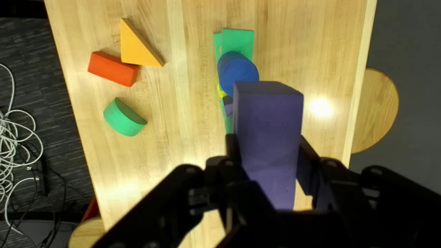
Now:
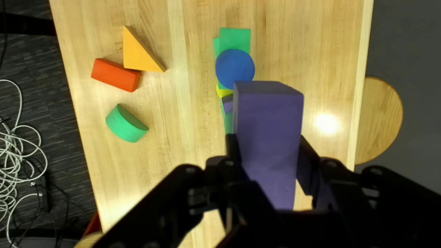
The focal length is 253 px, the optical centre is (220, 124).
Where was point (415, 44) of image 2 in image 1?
[415, 32]
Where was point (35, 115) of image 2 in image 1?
[28, 99]
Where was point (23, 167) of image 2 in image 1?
[19, 151]
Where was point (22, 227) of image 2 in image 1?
[20, 210]
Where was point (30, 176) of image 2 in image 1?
[26, 161]
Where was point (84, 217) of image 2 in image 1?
[82, 201]
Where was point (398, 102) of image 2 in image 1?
[395, 93]
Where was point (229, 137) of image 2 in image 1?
on the gripper
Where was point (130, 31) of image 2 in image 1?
[127, 23]
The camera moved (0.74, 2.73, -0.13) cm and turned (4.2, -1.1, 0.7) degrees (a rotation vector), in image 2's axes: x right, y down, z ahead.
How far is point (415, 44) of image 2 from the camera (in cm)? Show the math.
In image 1: (415, 32)
Lens distortion: small
Without the rotation = (415, 32) rotated by (-4.2, 1.1, -0.7) degrees = (417, 49)
Disparity in y = 49 − 44 = 5 px, too small to triangulate
Depth by eye ≈ 130.0 cm
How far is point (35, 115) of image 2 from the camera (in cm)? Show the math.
In image 1: (28, 99)
Lens distortion: small
Without the rotation = (28, 99) rotated by (-4.2, 1.1, -0.7) degrees = (36, 120)
Disparity in y = 120 − 115 = 5 px, too small to triangulate
Depth by eye ≈ 130.6 cm
